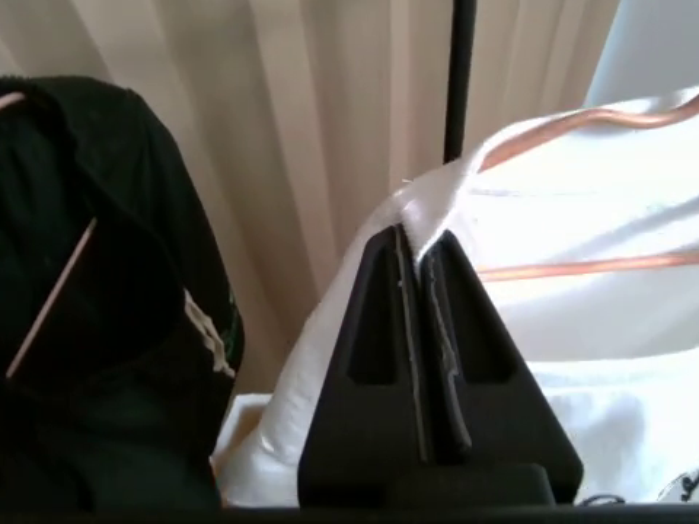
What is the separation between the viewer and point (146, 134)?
0.444m

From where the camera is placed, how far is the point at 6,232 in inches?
13.99

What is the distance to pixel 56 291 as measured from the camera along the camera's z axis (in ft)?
1.234

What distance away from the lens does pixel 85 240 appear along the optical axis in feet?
1.252

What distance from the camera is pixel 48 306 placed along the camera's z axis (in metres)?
0.373

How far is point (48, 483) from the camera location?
31.2cm
